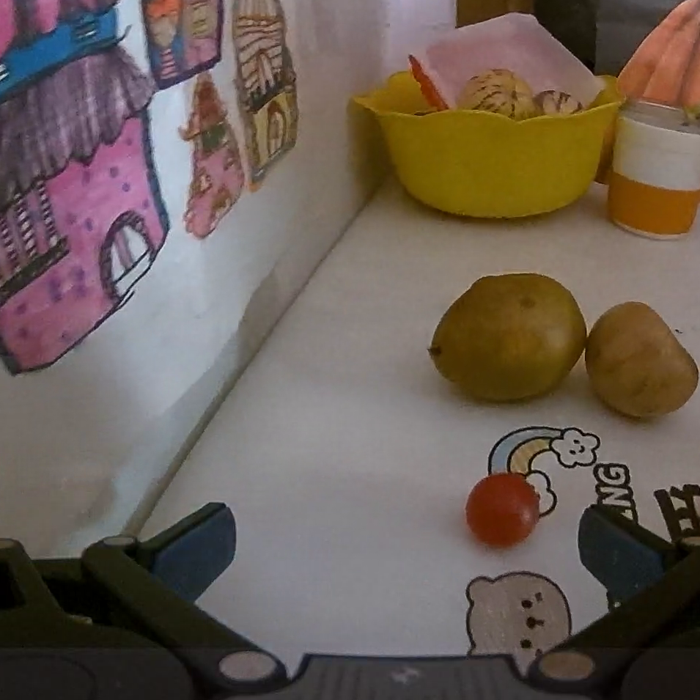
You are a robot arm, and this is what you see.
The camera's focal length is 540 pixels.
- Which half of the photo should I crop off to keep the part of the yellow bowl at column 491, row 160, right or left?
- left
- To centre the yellow bowl at column 491, row 160 by trimming the frame, which side should I trim, left or right?
- left
- Because of the cherry tomato at column 501, row 510, which side of the frame is the risky lane, left or right?
- right
